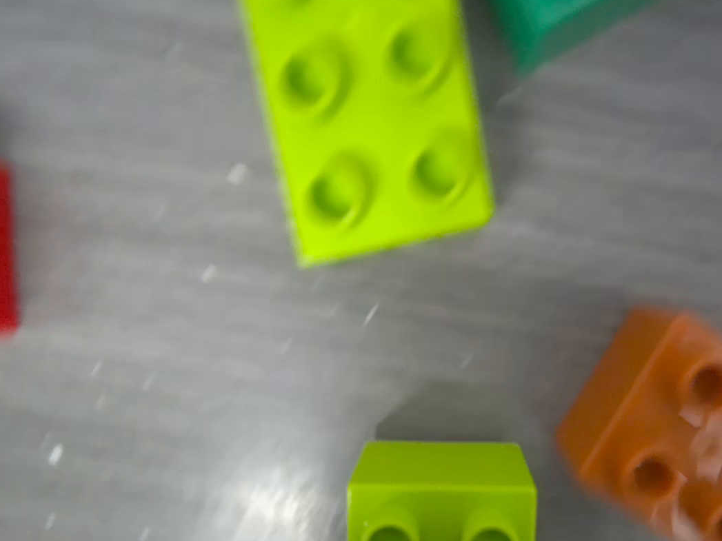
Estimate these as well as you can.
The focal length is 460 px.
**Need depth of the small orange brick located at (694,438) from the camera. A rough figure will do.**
6 centimeters

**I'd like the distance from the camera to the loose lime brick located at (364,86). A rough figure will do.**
7 centimeters

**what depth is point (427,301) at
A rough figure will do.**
9 centimeters

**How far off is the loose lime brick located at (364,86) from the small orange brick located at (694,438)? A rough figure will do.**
7 centimeters

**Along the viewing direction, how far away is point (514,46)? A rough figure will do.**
9 centimeters

